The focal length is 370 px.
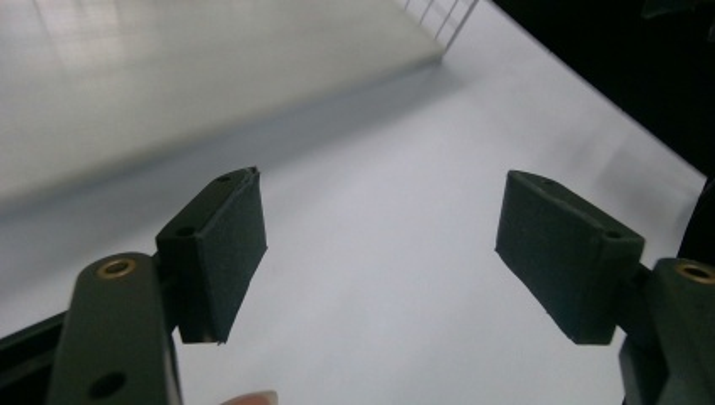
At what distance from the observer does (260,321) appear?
7.63 inches

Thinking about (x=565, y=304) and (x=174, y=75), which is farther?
(x=174, y=75)

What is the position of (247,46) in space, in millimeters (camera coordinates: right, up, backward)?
(-87, 122, -285)

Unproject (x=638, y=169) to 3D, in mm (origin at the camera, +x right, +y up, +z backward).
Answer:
(323, 38, -418)

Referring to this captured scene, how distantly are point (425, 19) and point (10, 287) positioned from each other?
0.45 metres

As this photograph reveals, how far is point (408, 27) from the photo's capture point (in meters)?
0.39

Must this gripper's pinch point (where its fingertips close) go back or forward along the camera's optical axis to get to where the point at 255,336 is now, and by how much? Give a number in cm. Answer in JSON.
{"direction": "forward", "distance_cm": 8.1}

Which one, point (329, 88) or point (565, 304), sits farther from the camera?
point (329, 88)

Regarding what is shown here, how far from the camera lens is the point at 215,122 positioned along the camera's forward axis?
9.34 inches

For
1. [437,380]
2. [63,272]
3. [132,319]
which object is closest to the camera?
[132,319]

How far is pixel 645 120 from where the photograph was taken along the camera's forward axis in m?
0.53

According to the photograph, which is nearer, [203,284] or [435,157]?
[203,284]

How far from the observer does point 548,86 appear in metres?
0.46

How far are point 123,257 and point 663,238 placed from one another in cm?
45.4

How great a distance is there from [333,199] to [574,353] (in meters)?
0.20

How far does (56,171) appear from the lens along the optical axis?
187 mm

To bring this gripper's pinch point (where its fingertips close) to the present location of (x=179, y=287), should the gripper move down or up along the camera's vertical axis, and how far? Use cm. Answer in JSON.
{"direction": "down", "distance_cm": 2.2}

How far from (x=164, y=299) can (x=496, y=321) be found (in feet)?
0.73

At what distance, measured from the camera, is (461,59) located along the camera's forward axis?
417mm

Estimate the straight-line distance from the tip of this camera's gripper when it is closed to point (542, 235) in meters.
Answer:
0.05

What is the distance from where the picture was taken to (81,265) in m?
0.18

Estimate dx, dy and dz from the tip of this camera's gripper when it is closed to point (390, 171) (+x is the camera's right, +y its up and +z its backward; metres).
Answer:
(0.021, 0.020, -0.178)

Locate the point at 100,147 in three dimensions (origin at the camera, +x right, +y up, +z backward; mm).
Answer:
(-142, 31, -201)

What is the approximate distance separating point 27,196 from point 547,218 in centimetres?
22.9

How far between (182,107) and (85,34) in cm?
8.2

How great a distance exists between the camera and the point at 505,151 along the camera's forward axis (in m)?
0.35

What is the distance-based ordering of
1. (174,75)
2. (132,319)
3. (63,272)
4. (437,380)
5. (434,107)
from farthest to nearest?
1. (434,107)
2. (174,75)
3. (437,380)
4. (63,272)
5. (132,319)
